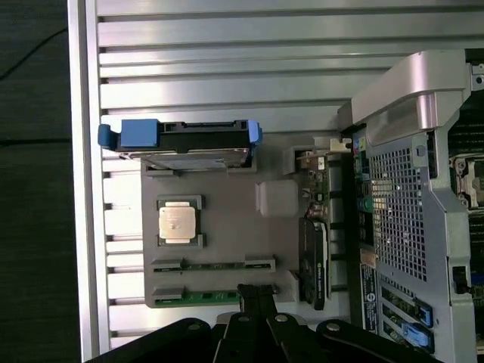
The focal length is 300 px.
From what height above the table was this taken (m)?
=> The camera is at 0.374 metres.
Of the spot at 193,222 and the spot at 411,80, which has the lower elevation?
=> It's the spot at 193,222.
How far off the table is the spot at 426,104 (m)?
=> It's 0.158 metres up.
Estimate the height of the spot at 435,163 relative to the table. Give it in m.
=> Its height is 0.148 metres.
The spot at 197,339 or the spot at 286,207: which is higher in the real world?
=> The spot at 197,339 is higher.
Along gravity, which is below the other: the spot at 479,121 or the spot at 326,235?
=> The spot at 479,121 is lower.
